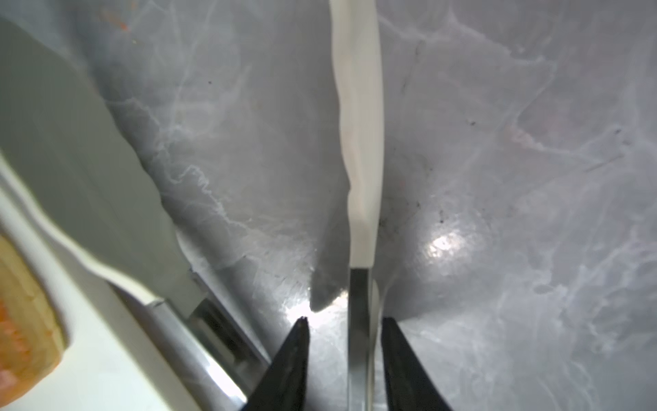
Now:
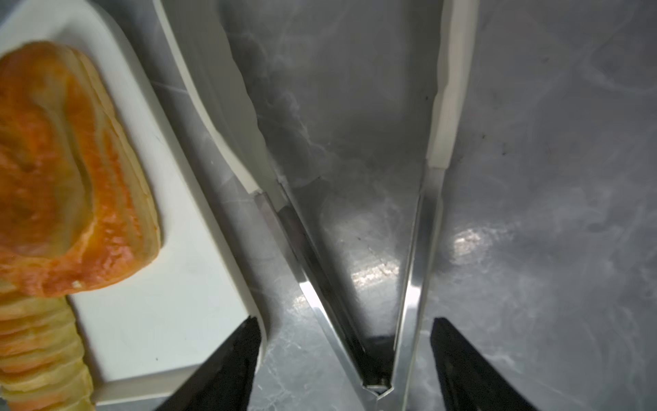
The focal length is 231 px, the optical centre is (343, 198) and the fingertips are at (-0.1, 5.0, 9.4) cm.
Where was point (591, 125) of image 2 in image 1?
[526, 188]
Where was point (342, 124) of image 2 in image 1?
[261, 198]
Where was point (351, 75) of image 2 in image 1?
[263, 145]
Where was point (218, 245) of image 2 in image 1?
[127, 348]
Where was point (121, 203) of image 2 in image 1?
out of view
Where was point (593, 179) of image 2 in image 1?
[533, 242]
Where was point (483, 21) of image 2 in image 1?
[402, 83]
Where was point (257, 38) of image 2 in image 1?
[145, 105]
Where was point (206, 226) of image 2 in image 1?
[110, 330]
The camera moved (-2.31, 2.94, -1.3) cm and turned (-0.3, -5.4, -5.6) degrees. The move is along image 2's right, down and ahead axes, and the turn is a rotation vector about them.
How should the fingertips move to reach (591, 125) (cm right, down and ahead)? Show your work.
Same point in image 1: (526, 188)
Lens distortion: small
With the camera's turn undone = (526, 188) rotated by (0.3, 5.4, 5.6) degrees = (565, 206)
Parallax in y = 206 - 125 = 81 px
Pixels from centre = 206 - 198 = 8 px
Depth = (focal length * move down - pixels from centre * move ahead) / parallax = (231 * 2.94 - 8 * (-1.3)) / 81 = (679.14 - (-10.4)) / 81 = 689.54 / 81 = 8.5 cm
Right of the camera: about 9.2 cm
Down from the camera: about -2.5 cm
Offset = (right, down, depth) - fingertips = (9.2, -2.5, 8.5) - (-0.1, 5.0, 9.4) = (9.3, -7.5, -0.9) cm
Would closing now pinch that exact spot? no
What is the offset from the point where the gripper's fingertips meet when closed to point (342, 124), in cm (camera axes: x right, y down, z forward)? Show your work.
Same point in image 1: (261, 198)
Lens distortion: small
With the camera's turn undone = (261, 198) rotated by (0.3, 5.4, 5.6) degrees = (285, 190)
Parallax in y = 190 - 124 = 66 px
Pixels from centre = 190 - 198 = -8 px
Depth = (focal length * move down - pixels from centre * move ahead) / parallax = (231 * 2.94 - (-8) * (-1.3)) / 66 = (679.14 - 10.4) / 66 = 668.74 / 66 = 10.1 cm
Right of the camera = (x - centre x) * depth / focal length = (342 - 343) * 10.1 / 231 = 0.0 cm
Down from the camera = (y - centre y) * depth / focal length = (124 - 198) * 10.1 / 231 = -3.2 cm
Offset = (right, down, depth) - fingertips = (0.0, -3.2, 10.1) - (-0.1, 5.0, 9.4) = (0.1, -8.2, 0.7) cm
Would closing now pinch that exact spot? no
